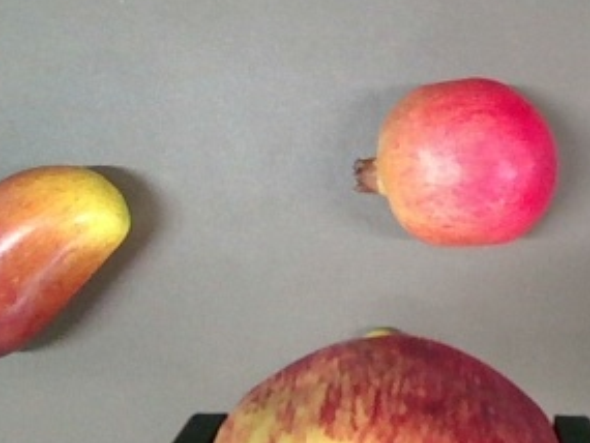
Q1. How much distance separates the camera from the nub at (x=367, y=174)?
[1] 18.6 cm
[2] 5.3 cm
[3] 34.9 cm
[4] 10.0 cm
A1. 3

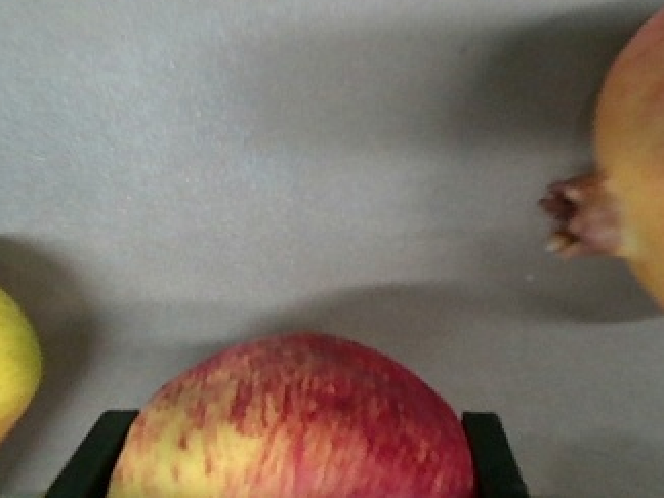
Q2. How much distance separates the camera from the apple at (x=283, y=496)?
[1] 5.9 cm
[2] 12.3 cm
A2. 2

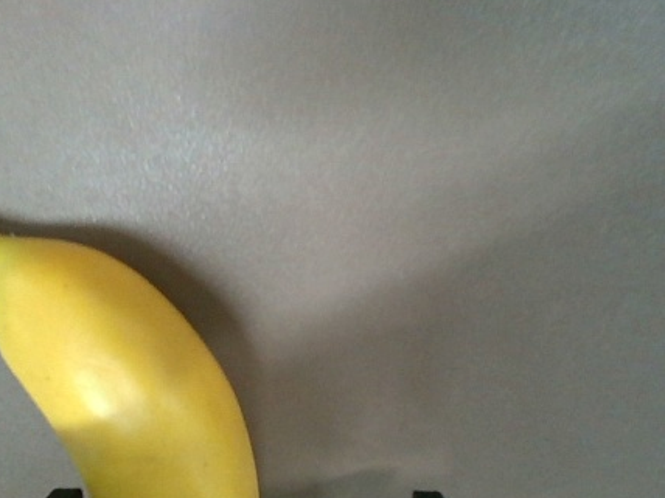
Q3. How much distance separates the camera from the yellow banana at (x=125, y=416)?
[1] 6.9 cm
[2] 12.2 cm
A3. 2

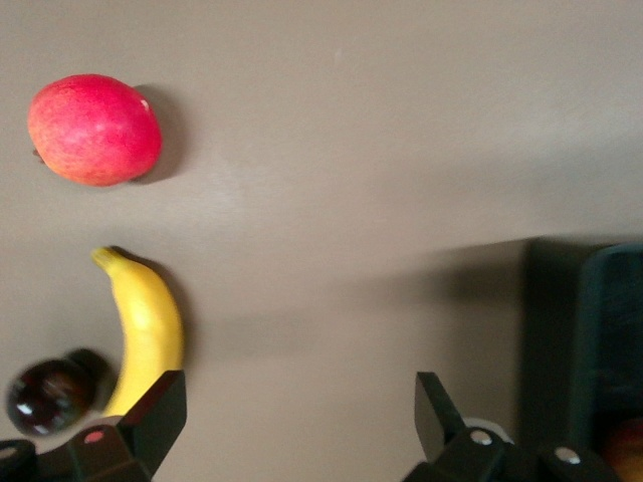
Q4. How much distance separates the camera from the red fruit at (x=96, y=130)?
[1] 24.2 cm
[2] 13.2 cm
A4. 1

